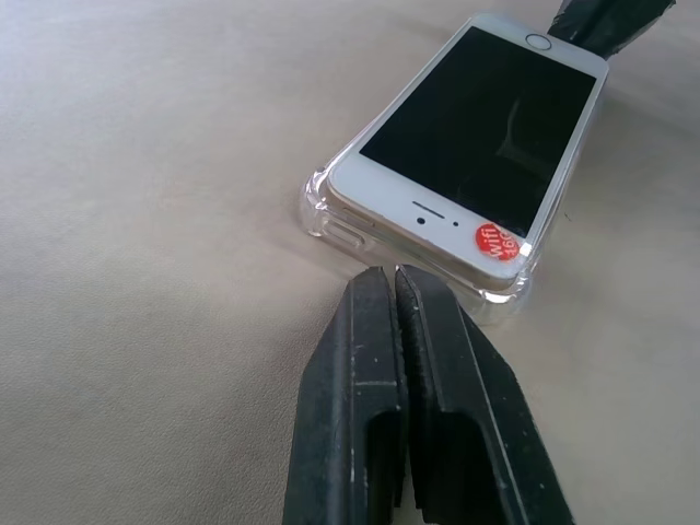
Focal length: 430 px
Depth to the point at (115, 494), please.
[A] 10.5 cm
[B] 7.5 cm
[B]
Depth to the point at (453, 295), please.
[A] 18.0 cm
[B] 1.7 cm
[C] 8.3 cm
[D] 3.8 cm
[C]
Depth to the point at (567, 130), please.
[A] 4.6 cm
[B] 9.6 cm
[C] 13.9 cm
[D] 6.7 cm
[C]
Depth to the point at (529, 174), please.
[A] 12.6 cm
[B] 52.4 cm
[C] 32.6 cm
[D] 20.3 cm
[A]
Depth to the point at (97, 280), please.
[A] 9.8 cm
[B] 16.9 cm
[A]
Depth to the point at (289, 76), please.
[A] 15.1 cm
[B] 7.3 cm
[A]
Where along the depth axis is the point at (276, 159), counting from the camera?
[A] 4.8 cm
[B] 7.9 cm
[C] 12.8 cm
[C]
